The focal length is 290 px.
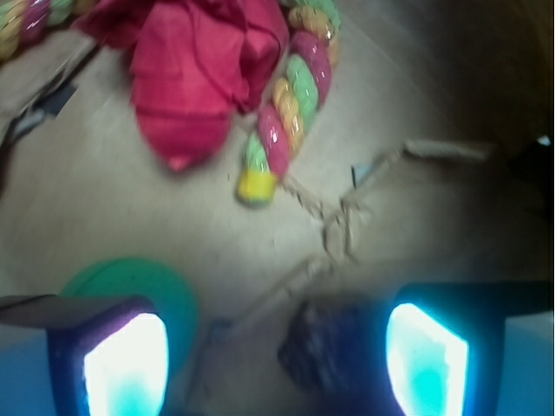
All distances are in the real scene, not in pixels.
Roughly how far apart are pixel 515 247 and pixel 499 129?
0.164 feet

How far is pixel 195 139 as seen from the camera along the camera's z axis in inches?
3.08

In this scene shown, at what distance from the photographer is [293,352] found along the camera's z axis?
0.330ft

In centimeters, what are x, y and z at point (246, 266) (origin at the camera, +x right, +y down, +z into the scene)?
(-0.6, 2.0, 10.8)

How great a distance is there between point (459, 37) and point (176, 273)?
0.15 metres

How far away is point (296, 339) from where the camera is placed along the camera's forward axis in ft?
0.32

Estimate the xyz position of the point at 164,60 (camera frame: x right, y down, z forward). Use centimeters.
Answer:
(-2.3, -3.5, 6.4)

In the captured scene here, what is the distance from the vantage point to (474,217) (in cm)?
11.6

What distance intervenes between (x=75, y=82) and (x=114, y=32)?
3.9 cm

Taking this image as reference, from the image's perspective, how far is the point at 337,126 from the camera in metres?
0.11

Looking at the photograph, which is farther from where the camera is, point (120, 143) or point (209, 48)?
point (120, 143)

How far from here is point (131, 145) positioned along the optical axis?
10.2cm

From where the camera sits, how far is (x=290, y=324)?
0.353ft

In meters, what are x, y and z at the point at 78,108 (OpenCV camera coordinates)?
(-0.066, -0.037, 0.098)

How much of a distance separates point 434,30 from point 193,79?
10.7cm

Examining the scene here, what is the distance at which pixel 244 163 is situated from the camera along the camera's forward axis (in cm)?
10.9

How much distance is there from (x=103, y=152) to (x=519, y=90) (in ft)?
0.54

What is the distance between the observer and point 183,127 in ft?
0.24

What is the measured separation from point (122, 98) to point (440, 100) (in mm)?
127

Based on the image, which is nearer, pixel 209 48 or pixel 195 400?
pixel 209 48
